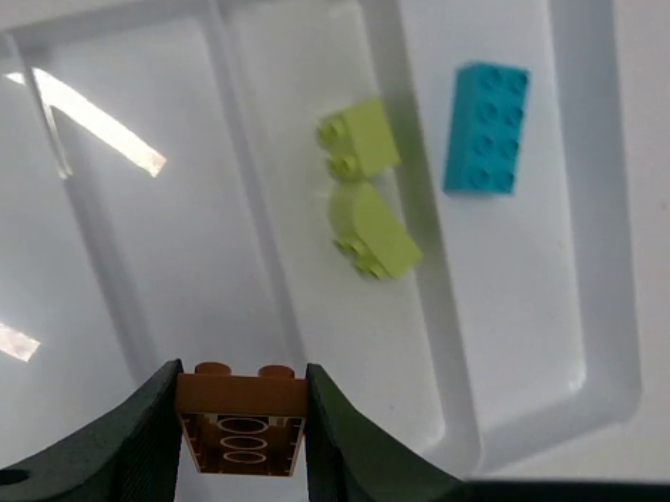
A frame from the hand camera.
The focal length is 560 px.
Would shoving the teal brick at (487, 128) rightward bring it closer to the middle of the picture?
no
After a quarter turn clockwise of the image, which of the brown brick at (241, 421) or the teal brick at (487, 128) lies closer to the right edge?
the teal brick
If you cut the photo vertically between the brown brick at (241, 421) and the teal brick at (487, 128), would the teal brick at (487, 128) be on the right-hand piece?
yes
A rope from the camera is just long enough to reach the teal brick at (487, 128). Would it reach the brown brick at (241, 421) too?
yes
